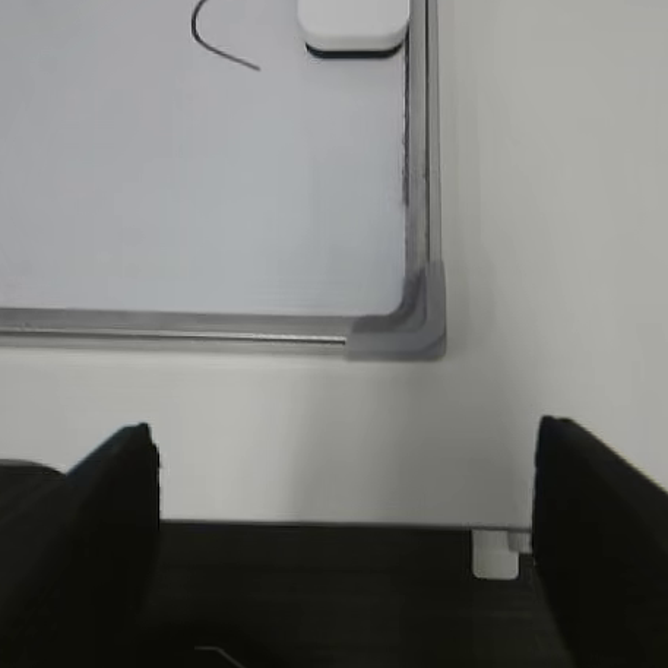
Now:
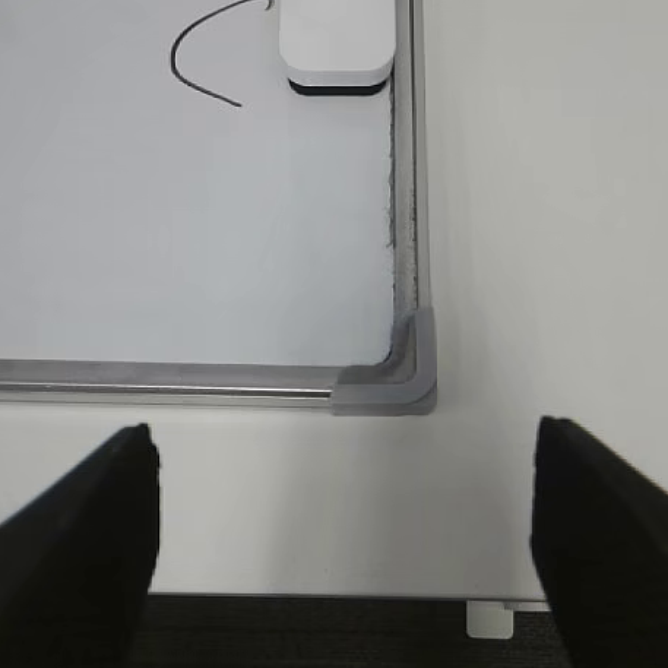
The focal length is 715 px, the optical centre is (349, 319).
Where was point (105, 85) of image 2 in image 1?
[129, 48]
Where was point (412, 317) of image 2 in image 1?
[423, 270]
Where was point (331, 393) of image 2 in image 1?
[345, 341]
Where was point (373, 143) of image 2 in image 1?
[387, 105]
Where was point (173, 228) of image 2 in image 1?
[195, 185]
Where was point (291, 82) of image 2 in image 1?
[308, 46]
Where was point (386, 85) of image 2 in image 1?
[401, 48]
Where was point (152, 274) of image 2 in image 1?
[176, 228]
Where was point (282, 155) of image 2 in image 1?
[299, 116]
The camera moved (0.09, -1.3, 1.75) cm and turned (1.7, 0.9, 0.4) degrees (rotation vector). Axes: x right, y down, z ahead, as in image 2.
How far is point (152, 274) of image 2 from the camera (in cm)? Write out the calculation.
In image 1: (176, 228)
Lens distortion: small
With the camera's turn undone = (176, 228) rotated by (-1.7, -0.9, -0.4) degrees = (164, 250)
Shift in y = 250 - 274 = -24 px
Pixels from centre = 250 - 319 = -69 px
Depth = (focal length × move down - pixels from centre × move ahead) / shift = (715 × (-1.3) - (-69) × 1.75) / (-24) = (-929.5 - (-120.75)) / (-24) = -808.75 / (-24) = 33.7 cm
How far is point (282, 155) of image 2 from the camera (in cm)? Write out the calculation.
In image 1: (299, 116)
Lens distortion: small
With the camera's turn undone = (299, 116) rotated by (-1.7, -0.9, -0.4) degrees = (287, 139)
Shift in y = 139 - 155 = -16 px
Pixels from centre = 139 - 319 = -180 px
Depth = (focal length × move down - pixels from centre × move ahead) / shift = (715 × (-1.3) - (-180) × 1.75) / (-16) = (-929.5 - (-315)) / (-16) = -614.5 / (-16) = 38.4 cm
